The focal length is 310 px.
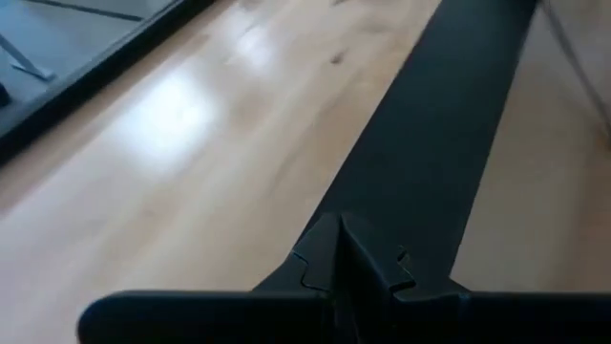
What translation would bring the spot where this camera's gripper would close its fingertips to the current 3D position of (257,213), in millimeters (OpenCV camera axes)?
(-36, 1, 49)

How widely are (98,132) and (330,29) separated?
0.18 m

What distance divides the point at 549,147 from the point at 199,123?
19.5 cm

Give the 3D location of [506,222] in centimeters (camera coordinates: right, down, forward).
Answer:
(8.4, 2.0, 13.0)

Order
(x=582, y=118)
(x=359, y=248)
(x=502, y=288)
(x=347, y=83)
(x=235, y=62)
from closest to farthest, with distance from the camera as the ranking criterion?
(x=359, y=248)
(x=502, y=288)
(x=582, y=118)
(x=347, y=83)
(x=235, y=62)

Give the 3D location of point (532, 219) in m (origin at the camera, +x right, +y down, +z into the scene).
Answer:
(0.094, 0.019, 0.128)

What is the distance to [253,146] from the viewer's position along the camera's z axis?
183 millimetres

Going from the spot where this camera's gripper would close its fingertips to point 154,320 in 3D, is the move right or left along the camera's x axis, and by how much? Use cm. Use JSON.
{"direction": "left", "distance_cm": 2.7}

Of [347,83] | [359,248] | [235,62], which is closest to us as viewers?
[359,248]

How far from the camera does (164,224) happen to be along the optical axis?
0.550 ft

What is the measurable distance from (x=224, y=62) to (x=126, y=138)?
0.09 metres

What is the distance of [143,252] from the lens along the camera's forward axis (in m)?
0.16

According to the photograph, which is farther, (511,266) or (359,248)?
(511,266)

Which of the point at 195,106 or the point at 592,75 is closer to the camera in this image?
the point at 592,75

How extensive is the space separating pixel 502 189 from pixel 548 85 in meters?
0.07

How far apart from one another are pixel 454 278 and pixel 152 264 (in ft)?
0.46

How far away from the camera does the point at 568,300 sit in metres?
0.03

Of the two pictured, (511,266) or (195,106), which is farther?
(195,106)

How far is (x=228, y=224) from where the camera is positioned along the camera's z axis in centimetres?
15.9

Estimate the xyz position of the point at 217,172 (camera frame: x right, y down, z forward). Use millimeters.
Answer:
(-52, -1, 179)

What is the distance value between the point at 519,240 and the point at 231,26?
24.4cm

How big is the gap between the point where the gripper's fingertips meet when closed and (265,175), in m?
0.07

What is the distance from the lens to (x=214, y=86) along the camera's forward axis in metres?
0.22

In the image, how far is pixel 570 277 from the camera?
0.11 m

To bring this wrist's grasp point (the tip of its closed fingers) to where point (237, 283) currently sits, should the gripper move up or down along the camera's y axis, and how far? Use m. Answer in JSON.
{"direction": "down", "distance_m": 0.030}

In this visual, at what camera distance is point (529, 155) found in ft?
0.47

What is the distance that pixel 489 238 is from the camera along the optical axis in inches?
5.06
